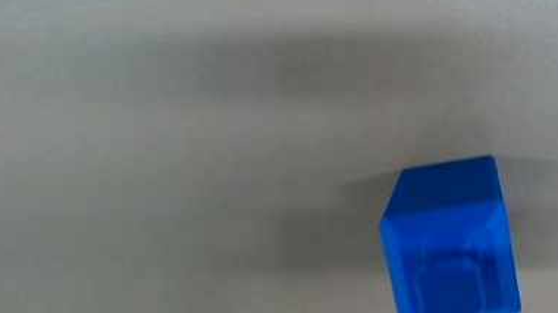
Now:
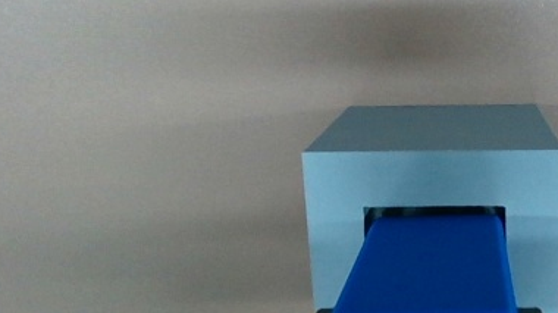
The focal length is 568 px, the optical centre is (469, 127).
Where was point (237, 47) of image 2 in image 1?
out of view
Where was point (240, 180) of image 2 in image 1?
out of view
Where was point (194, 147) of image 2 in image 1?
out of view
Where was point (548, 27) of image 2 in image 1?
out of view
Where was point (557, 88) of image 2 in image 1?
out of view
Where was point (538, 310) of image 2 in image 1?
on the gripper
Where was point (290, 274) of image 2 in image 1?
out of view
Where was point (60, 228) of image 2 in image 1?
out of view
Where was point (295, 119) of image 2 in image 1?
out of view
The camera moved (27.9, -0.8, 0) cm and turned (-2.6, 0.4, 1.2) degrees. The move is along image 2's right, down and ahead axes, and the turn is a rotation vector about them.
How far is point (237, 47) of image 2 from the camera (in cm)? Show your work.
In image 1: out of view, so can't triangulate
Estimated depth ~ 26.3 cm
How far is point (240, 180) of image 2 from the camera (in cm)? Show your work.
In image 1: out of view, so can't triangulate
Estimated depth ~ 27.7 cm
